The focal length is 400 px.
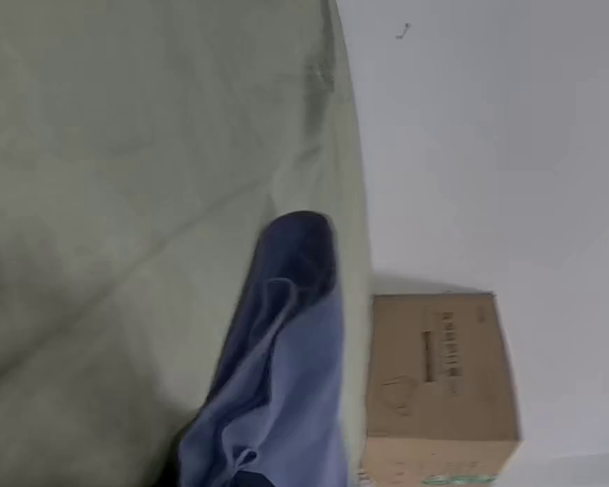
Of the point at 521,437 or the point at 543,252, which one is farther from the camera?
the point at 543,252

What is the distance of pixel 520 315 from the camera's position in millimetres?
1470

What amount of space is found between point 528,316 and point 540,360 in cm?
31.0

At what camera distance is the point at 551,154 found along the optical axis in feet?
3.56

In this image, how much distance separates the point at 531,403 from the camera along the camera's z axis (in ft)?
5.85

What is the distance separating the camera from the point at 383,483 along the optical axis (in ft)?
3.88

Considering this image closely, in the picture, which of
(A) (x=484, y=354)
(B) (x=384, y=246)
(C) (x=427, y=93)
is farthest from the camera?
(B) (x=384, y=246)

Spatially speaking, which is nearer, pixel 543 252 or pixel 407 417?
pixel 407 417

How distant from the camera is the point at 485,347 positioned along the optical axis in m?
1.23

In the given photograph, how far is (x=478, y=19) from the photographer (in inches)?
35.71

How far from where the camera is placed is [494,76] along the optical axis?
99.1cm

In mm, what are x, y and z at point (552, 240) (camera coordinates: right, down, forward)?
(873, -43, 1248)

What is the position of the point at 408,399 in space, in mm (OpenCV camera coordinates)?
(328, 451, 1116)

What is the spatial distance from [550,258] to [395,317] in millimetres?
622

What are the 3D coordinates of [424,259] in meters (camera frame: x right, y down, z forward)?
(0.427, 0.048, 1.395)

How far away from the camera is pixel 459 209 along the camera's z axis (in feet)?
4.12

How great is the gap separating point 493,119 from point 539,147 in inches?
6.83

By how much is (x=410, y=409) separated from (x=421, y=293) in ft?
1.69

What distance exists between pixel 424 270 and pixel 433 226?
0.19m

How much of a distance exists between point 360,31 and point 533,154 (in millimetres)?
616

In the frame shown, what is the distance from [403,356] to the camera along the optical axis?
1255 millimetres

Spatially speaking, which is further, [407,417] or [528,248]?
[528,248]

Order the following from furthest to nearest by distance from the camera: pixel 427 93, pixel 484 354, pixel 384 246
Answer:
pixel 384 246
pixel 484 354
pixel 427 93
